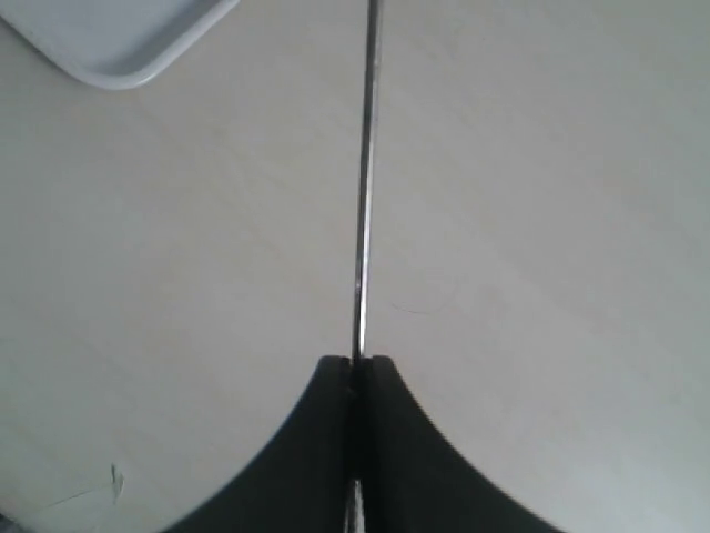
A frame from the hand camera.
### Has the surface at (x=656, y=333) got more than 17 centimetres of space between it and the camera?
yes

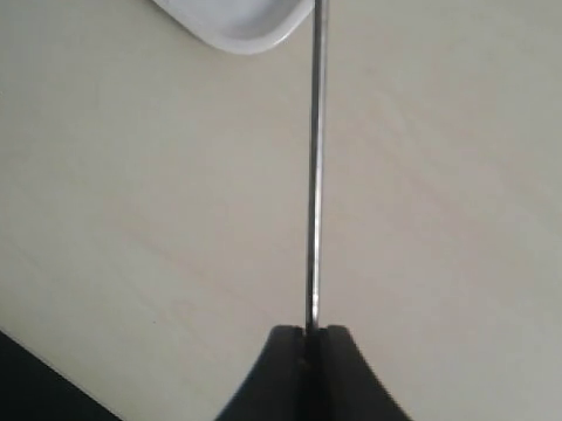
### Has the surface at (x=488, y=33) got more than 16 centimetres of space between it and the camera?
yes

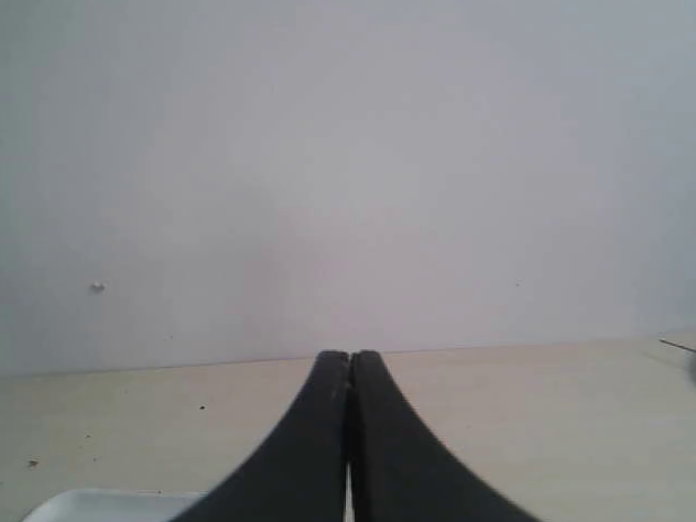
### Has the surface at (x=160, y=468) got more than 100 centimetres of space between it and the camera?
no

